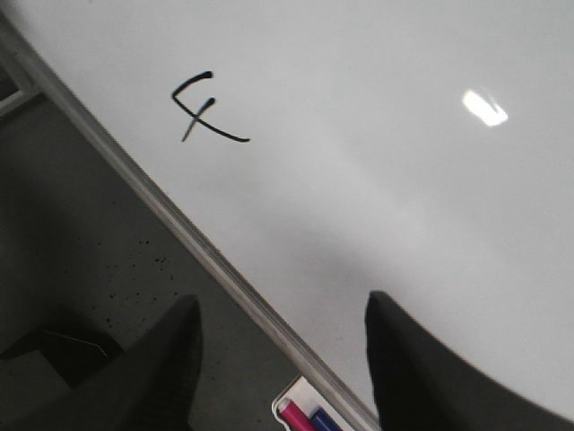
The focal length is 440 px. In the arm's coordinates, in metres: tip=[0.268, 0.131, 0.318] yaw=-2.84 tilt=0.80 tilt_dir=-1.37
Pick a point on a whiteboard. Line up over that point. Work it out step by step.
Whiteboard: pixel (371, 181)
Going straight down, the gripper lands at: (246, 405)
Error right in the image ≈ 0.058 m
Error up in the image ≈ 0.097 m
Image right, in the arm's axes = (cos(yaw), sin(yaw)) = (cos(-2.84), sin(-2.84)) = (-0.955, -0.297)
Image up, in the arm's axes = (-sin(yaw), cos(yaw)) = (0.297, -0.955)
Move = error right × image right + error up × image up = 0.058 × (-0.955, -0.297) + 0.097 × (0.297, -0.955) = (-0.027, -0.110) m
Target = tip + move = (0.268, 0.131) + (-0.027, -0.110) = (0.241, 0.021) m
Length of the move = √((-0.027)² + (-0.110)²) = 0.113 m
Lined up before moving (within 0.02 m)? 0.113 ≥ 0.02, so no
